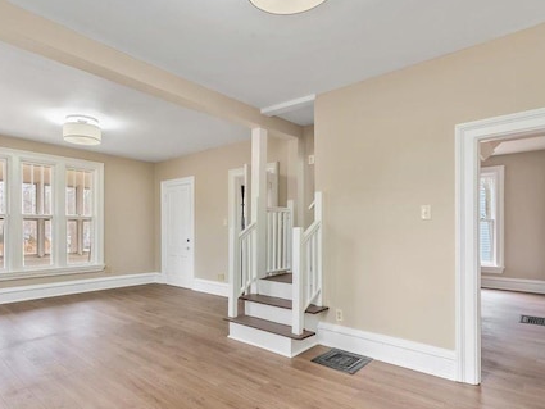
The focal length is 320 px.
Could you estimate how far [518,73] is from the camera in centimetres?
280

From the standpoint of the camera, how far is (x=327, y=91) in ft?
12.2

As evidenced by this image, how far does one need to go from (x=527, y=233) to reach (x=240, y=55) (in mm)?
6532

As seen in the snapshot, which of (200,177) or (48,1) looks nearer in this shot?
(48,1)

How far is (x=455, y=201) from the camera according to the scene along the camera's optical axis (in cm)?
292

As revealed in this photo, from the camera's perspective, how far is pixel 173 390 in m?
2.28

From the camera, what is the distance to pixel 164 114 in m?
4.21

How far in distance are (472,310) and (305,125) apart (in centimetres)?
316

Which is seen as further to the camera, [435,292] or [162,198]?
[162,198]

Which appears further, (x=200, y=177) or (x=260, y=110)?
(x=200, y=177)

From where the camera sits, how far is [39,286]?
16.4 feet

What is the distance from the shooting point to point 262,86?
11.7 feet

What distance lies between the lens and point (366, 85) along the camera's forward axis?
3484mm

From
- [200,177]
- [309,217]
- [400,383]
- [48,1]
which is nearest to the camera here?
[48,1]

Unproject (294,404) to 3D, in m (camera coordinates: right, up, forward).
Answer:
(0.14, -1.43, 2.22)

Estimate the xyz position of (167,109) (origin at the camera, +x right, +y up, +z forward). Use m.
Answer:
(-1.36, 1.19, 4.03)

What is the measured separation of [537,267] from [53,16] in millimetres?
8058

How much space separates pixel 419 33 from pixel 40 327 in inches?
194

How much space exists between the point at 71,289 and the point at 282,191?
4.32 m

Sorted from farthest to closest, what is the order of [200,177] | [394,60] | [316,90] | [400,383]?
[200,177]
[316,90]
[394,60]
[400,383]

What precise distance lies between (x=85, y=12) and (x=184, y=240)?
4.90 meters

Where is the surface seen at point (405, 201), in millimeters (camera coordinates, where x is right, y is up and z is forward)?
(1182, 4, 3164)

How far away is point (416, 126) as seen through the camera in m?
3.17
